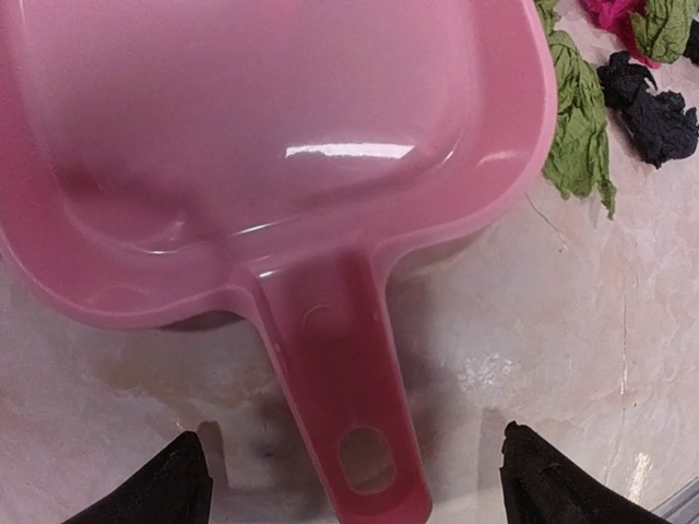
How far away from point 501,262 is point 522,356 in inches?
1.27

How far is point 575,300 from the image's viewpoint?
11.8cm

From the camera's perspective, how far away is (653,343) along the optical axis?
0.126m

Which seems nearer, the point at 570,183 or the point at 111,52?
the point at 111,52

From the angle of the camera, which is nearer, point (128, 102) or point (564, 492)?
point (564, 492)

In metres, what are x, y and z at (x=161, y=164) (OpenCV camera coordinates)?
(-0.054, -0.028, 0.098)

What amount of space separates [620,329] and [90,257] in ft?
0.592

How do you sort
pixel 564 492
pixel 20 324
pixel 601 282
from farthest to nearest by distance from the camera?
1. pixel 601 282
2. pixel 20 324
3. pixel 564 492

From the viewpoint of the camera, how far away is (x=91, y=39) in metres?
0.093

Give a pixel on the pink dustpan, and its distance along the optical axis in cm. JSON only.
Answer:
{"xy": [284, 164], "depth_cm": 10.3}

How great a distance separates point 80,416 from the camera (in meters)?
0.096

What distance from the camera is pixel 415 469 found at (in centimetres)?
9.3

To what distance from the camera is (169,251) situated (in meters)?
0.099

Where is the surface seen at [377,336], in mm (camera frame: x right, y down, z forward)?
(6, 17, 90)

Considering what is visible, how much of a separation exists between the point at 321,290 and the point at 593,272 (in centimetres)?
9.9

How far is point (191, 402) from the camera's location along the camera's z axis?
0.332ft

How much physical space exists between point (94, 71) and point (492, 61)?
0.121 meters

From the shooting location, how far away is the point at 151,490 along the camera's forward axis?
2.51 inches
